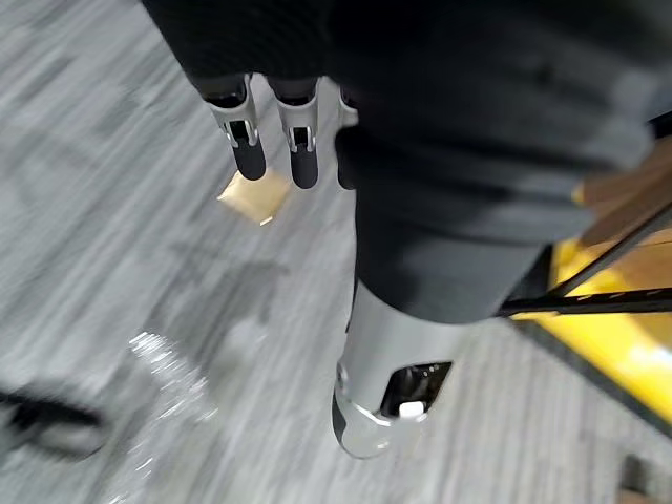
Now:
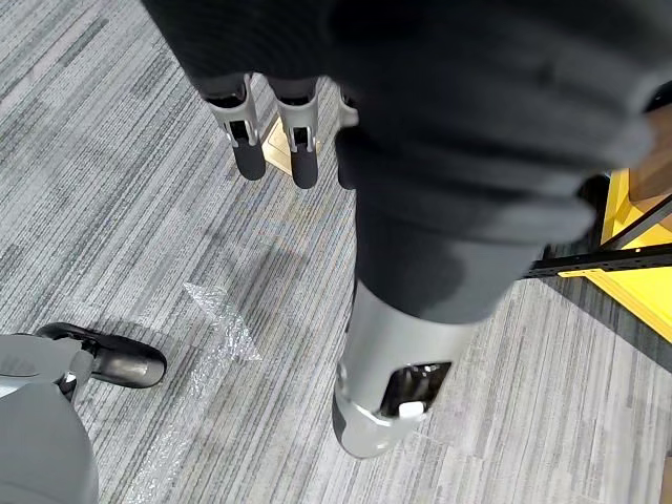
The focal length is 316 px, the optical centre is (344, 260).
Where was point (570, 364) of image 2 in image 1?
[526, 402]
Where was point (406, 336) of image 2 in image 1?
on the gripper
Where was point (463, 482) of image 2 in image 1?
out of view
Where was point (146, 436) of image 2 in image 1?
out of view
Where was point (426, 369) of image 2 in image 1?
on the gripper
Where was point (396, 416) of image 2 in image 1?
on the gripper
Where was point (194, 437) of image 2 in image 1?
out of view
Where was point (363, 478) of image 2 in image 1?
out of view
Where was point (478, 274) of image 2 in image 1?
on the gripper
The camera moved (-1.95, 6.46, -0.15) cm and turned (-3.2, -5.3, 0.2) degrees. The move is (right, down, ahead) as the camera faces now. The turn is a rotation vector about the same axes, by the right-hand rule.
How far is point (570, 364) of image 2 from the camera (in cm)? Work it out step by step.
Match in image 1: (526, 402)
Lens distortion: small
Without the rotation = (526, 402) rotated by (3.2, 5.3, -0.2) degrees = (563, 388)
Disparity in y = 388 − 364 = 24 px
Pixels from centre = 388 − 260 = 128 px
Depth = (focal length × move down − pixels from centre × move ahead) ÷ disparity = (316 × 6.46 − 128 × (-0.15)) ÷ 24 = (2041.36 − (-19.2)) ÷ 24 = 2060.56 ÷ 24 = 85.9 cm
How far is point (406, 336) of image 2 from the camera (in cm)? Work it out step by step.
Match in image 1: it moves with the camera, so can't triangulate
Depth by eye ≈ 8.6 cm
